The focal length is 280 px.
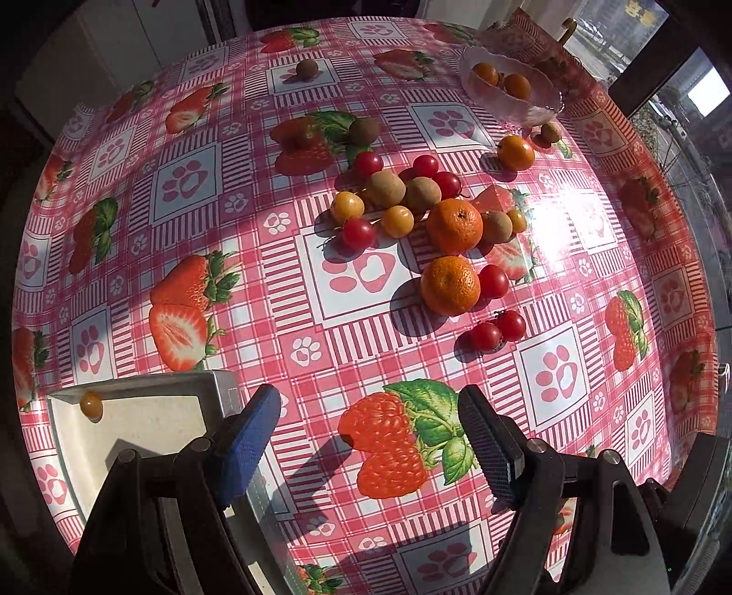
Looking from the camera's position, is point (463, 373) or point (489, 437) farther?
point (463, 373)

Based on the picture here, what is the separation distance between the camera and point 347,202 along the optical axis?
177 millimetres

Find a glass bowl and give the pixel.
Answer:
[545, 108]

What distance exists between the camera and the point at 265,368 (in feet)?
0.565

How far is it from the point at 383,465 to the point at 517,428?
0.115 metres

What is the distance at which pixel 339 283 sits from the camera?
18.7 centimetres

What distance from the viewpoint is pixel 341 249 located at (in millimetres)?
191

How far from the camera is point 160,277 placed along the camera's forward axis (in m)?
0.176

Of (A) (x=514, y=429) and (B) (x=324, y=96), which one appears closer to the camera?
(A) (x=514, y=429)

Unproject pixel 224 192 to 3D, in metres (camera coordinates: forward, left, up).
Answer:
(0.192, 0.116, 0.096)

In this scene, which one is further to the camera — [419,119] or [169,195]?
[419,119]

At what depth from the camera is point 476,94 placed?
0.705ft

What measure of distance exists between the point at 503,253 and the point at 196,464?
0.743 ft

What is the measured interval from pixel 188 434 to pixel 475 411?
0.604 feet

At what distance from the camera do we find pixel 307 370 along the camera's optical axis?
17.5 centimetres

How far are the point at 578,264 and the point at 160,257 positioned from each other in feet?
1.196

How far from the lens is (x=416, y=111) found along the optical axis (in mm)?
224

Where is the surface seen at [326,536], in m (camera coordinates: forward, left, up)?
(0.152, 0.030, -0.159)

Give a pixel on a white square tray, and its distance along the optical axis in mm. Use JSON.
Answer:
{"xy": [151, 414], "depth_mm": 155}
